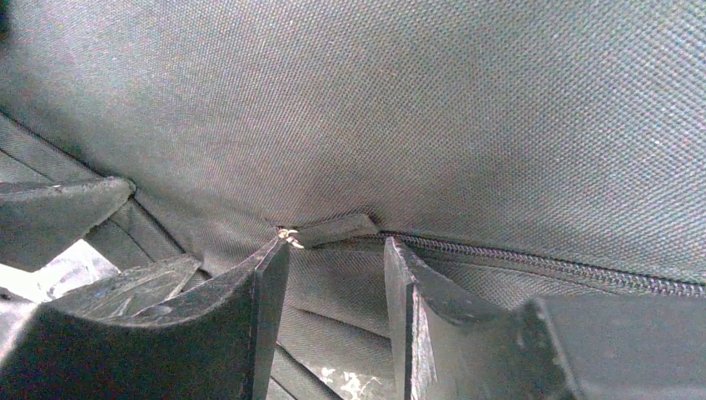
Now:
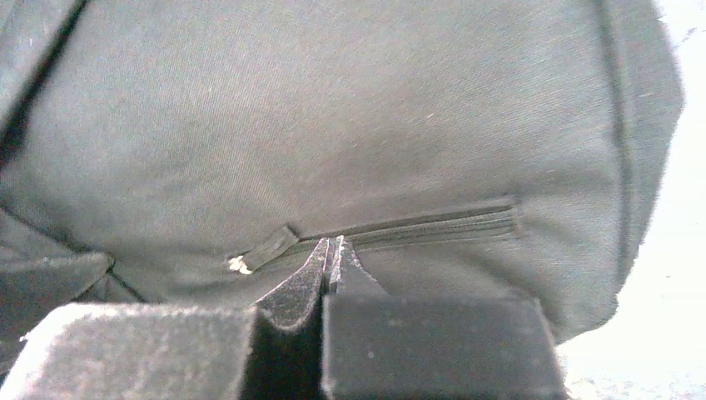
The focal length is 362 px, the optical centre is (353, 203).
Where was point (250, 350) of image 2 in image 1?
on the gripper
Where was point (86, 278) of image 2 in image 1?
[106, 207]
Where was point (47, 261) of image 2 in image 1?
[60, 187]
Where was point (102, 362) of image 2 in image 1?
on the gripper
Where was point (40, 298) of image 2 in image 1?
[58, 227]
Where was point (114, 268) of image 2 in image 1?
[136, 196]
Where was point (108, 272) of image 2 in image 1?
[130, 199]
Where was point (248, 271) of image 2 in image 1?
[300, 245]
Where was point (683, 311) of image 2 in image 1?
out of view
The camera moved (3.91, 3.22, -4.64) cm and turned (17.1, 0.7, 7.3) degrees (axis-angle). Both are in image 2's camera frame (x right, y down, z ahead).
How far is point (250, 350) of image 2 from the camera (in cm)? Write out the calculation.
Same point in image 1: it moves with the camera, so can't triangulate
Depth by eye ~ 3.5 cm
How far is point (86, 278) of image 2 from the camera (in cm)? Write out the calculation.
Same point in image 1: (106, 207)
Lens distortion: small
Without the rotation = (106, 207) rotated by (-17.1, -0.7, -7.3) degrees = (93, 354)
Parallax in y = 354 - 278 = 76 px
Pixels from centre = 354 - 203 = 151 px
Depth = (focal length * move down - pixels from centre * move ahead) / parallax = (362 * 3.22 - 151 * (-4.64)) / 76 = (1165.64 - (-700.64)) / 76 = 1866.28 / 76 = 24.6 cm
